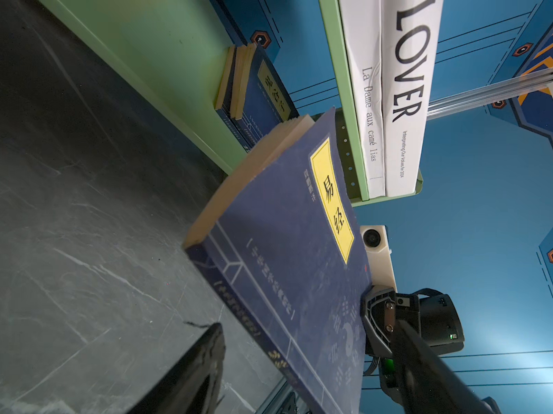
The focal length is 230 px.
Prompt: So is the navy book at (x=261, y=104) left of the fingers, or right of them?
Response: left

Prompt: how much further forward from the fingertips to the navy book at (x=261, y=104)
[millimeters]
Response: ~278 mm

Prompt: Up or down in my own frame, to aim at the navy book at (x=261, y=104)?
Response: up

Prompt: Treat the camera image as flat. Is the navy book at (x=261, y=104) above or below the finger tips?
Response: above

